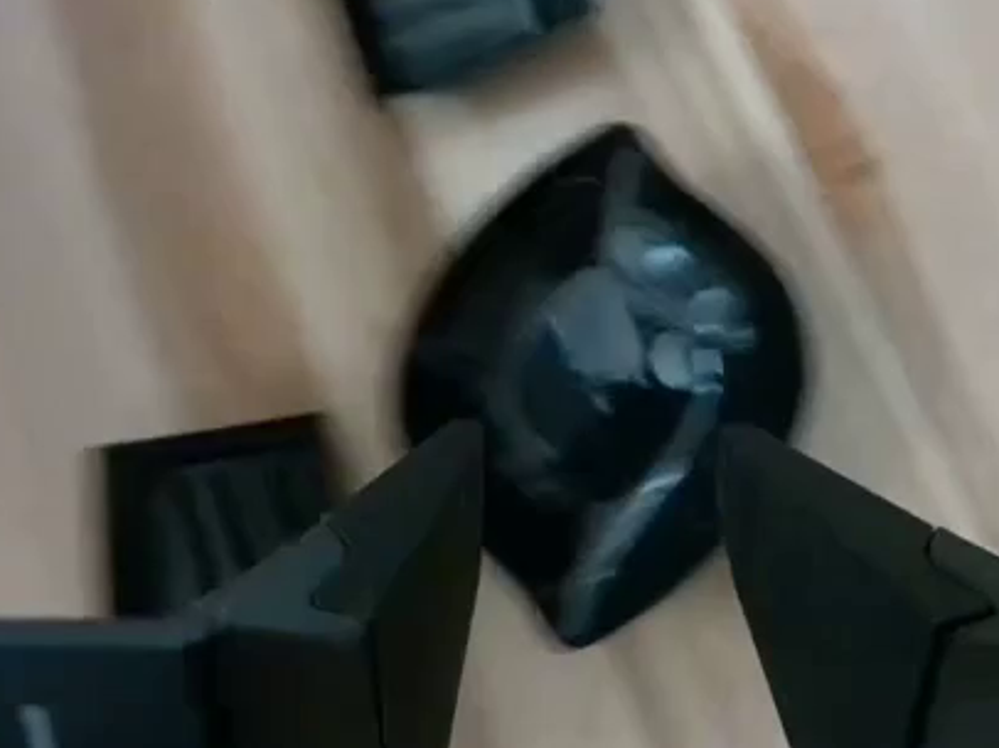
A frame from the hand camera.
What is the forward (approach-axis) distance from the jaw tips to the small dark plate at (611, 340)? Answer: 2.7 in more.
